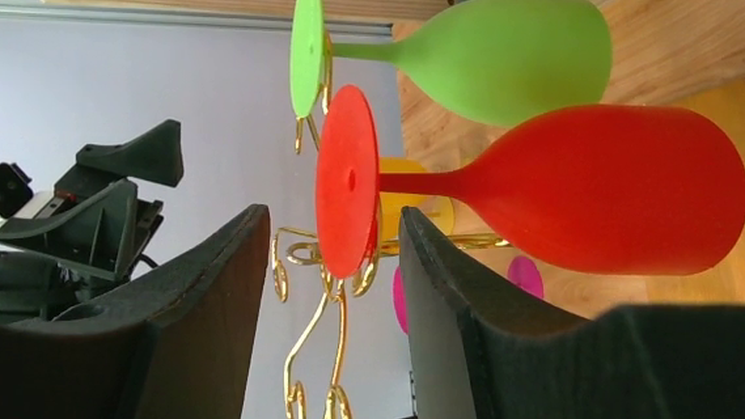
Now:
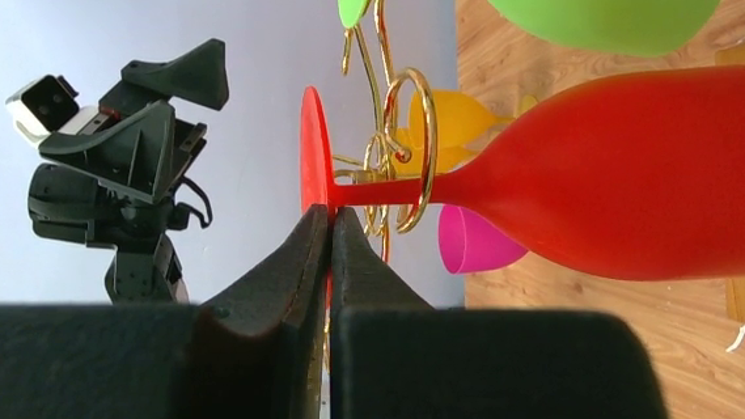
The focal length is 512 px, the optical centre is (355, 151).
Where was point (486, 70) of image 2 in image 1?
[429, 135]
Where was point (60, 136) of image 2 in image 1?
[18, 221]
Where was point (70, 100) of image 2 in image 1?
[24, 186]
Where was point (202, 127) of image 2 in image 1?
[159, 204]
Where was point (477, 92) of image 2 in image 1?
[422, 156]
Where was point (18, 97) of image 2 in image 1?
out of view
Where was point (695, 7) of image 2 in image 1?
[588, 89]
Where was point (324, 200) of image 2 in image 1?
moved
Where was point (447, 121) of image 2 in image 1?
hidden
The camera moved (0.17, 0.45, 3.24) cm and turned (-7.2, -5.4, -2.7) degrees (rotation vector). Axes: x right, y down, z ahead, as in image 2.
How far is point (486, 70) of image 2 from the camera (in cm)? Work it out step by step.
Match in image 1: (429, 135)
Lens distortion: small
With the camera's turn undone = (429, 135) rotated by (7.2, 5.4, 2.7) degrees = (483, 74)
Parallax in y = 74 - 70 = 4 px, too small to triangulate
Estimated depth ≈ 85.9 cm
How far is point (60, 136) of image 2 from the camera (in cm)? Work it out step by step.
Match in image 1: (18, 221)
Lens distortion: small
With the camera's turn undone = (18, 221) rotated by (7.2, 5.4, 2.7) degrees = (84, 140)
Parallax in x = 84 - 60 = 24 px
Pixels from centre = 84 - 355 = -271 px
Depth = (focal length * move right - pixels from centre * move ahead) / parallax = (512 * 0.17 - (-271) * 3.24) / 24 = (87.04 - (-878.04)) / 24 = 965.08 / 24 = 40.2 cm
